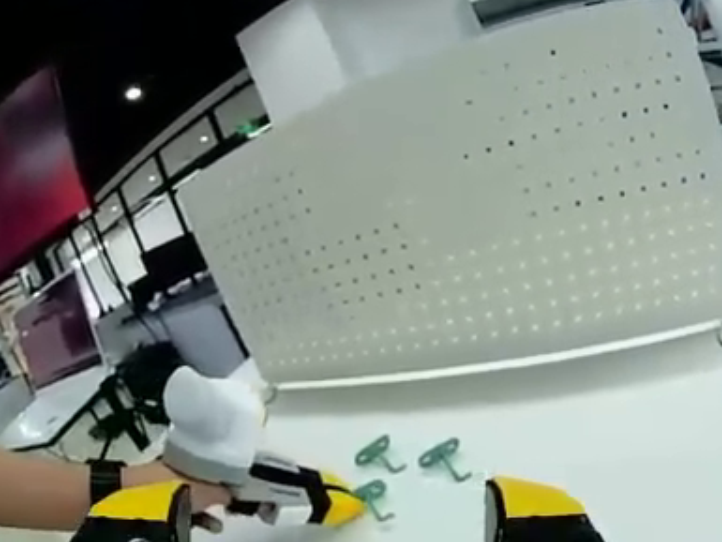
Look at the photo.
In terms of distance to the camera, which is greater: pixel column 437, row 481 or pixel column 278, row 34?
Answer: pixel column 278, row 34
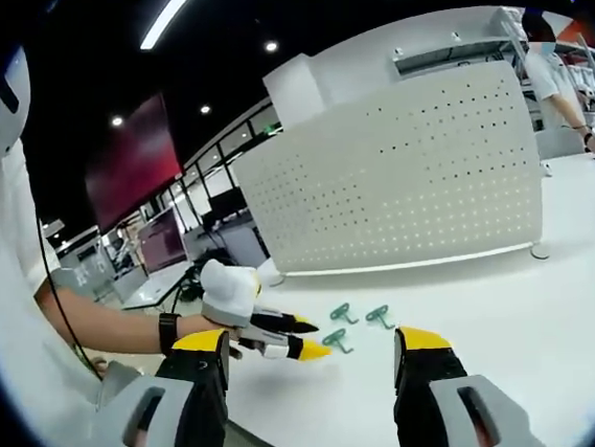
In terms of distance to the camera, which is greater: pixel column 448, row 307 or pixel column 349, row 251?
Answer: pixel column 349, row 251
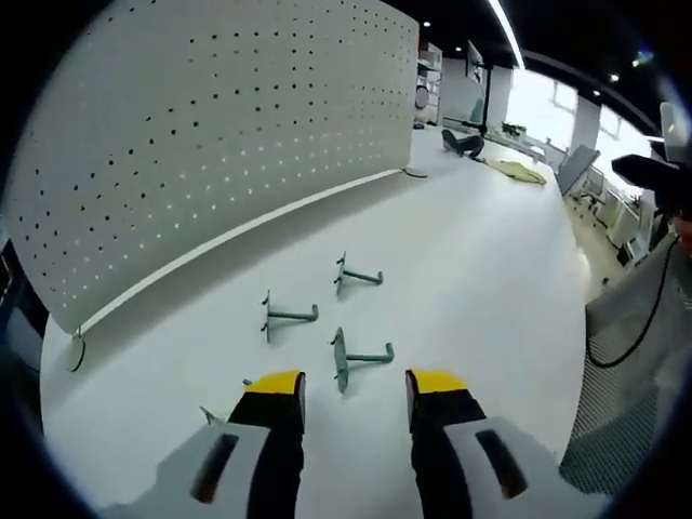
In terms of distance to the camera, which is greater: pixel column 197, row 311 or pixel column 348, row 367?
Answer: pixel column 197, row 311
